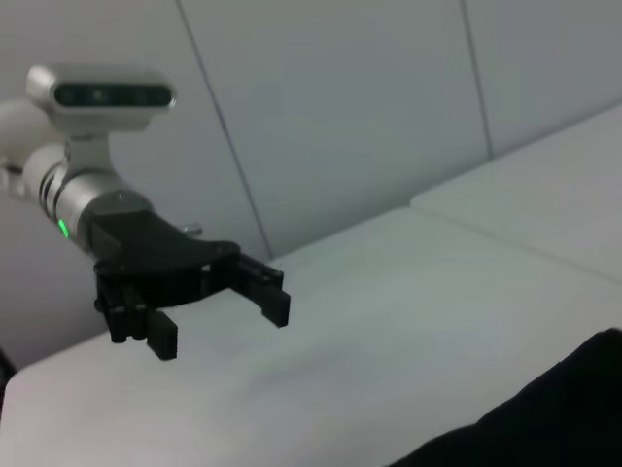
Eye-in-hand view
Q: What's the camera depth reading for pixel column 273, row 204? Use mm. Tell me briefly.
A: 868 millimeters from the camera.
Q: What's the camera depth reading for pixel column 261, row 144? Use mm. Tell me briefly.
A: 833 millimeters from the camera.
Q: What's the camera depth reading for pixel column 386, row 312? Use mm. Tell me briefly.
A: 610 millimeters from the camera.
